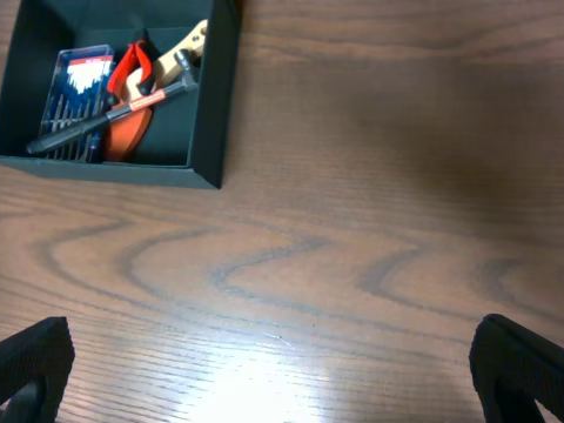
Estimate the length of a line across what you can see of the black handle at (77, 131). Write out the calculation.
Physical size ≈ 7.9 cm
Edges: (27, 150), (107, 120)
Size in pixels = sqrt((107 - 27)^2 + (150 - 120)^2) = 85 px
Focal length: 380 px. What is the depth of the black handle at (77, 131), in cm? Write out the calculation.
Depth = focal length * physical size / size in pixels = 380 * 7.9 / 85 = 35.3 cm
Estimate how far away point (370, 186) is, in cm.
34.6
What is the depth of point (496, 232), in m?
0.32
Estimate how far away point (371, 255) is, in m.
0.34
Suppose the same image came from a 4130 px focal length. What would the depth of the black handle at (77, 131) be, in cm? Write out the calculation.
Depth = focal length * physical size / size in pixels = 4130 * 7.9 / 85 = 383.8 cm
